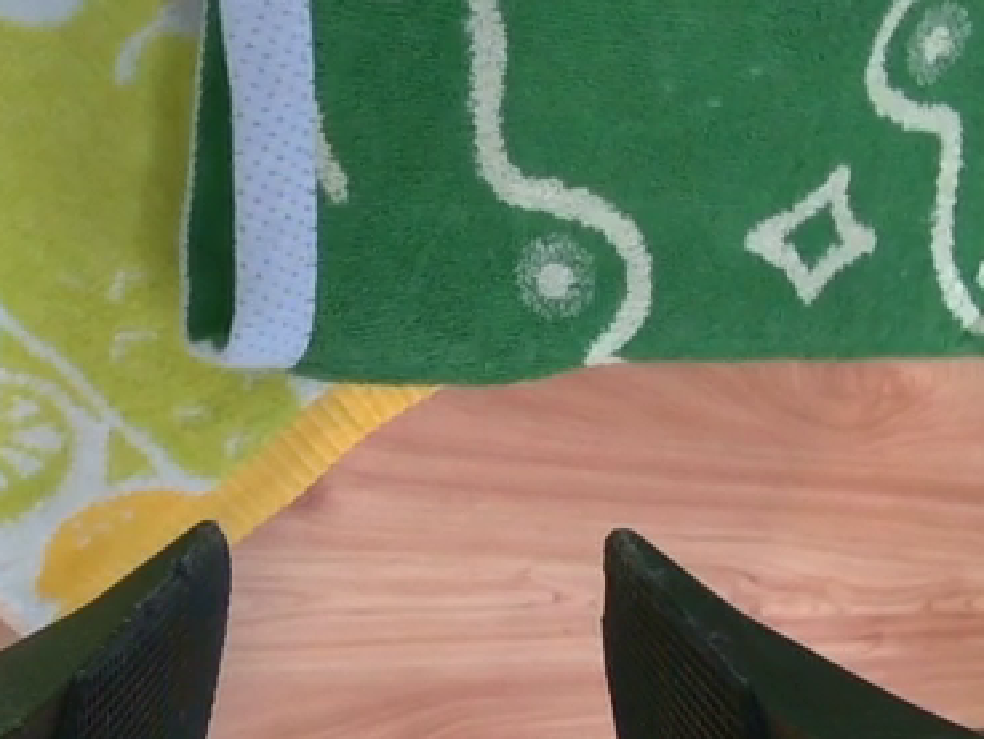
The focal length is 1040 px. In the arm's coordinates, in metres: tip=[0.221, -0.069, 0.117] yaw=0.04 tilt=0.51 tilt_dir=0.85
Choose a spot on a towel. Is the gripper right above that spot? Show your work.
Towel: at (572, 92)
Going straight down, the gripper lands at: (285, 354)
Offset right in the image ≈ 0.074 m
Offset up in the image ≈ 0.042 m
Image right, in the arm's axes = (cos(yaw), sin(yaw)) = (cos(0.04), sin(0.04)) = (0.999, 0.040)
Image up, in the arm's axes = (-sin(yaw), cos(yaw)) = (-0.040, 0.999)
Move = offset right × image right + offset up × image up = 0.074 × (0.999, 0.040) + 0.042 × (-0.040, 0.999) = (0.072, 0.045) m
Goal = tip + move = (0.221, -0.069) + (0.072, 0.045) = (0.293, -0.024) m
Length of the move = √(0.072² + 0.045²) = 0.085 m
Lined up (within 0.02 m)? 0.085 ≥ 0.02, so no
